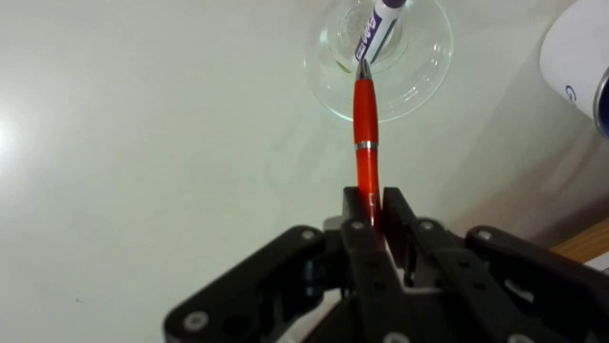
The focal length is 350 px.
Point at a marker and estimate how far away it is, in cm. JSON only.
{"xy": [375, 42], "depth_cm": 24.4}
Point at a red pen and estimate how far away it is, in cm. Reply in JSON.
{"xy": [364, 98], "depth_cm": 17.4}
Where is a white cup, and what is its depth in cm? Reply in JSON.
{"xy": [574, 60], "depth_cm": 24.2}
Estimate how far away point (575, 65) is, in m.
0.239
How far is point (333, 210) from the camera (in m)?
0.397
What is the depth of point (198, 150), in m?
0.356
